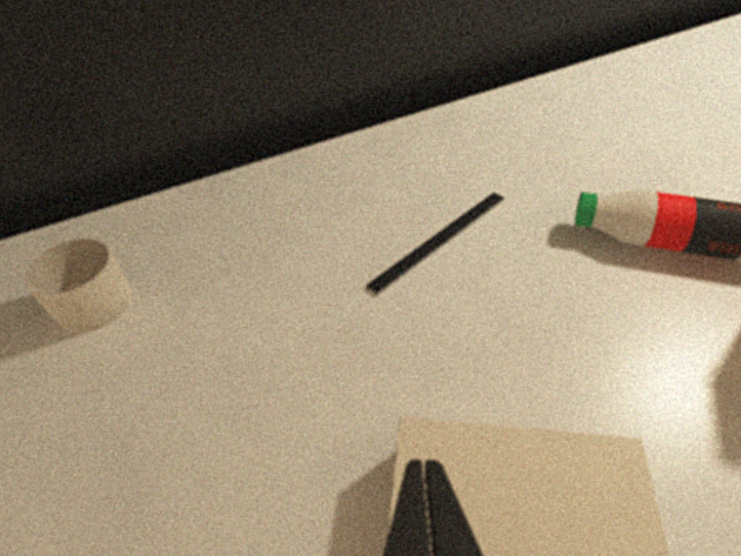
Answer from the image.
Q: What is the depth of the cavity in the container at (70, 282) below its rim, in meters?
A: About 0.038m
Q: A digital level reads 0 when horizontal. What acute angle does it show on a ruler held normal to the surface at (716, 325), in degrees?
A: About 90°
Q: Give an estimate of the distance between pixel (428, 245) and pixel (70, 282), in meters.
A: About 0.306m
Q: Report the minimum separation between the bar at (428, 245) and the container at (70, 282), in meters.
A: About 0.196m
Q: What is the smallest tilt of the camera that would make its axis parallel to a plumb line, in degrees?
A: About 42°
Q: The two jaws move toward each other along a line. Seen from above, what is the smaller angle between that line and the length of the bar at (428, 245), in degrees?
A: About 44°
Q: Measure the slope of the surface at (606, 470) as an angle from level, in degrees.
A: About 0°
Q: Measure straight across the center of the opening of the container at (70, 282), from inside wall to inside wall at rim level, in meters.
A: About 0.059m
